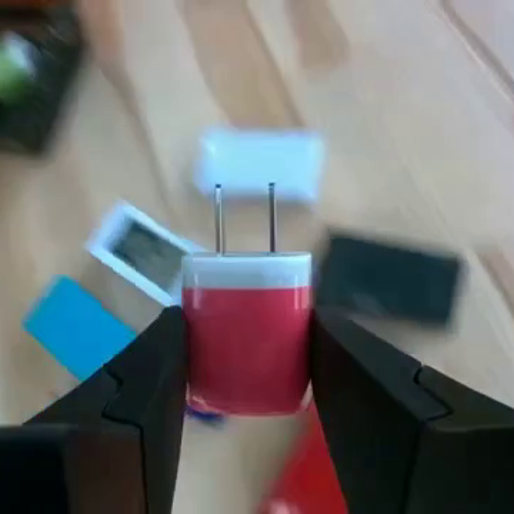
Check the length of the white charger block located at (249,157).

Probably 6.4 cm.

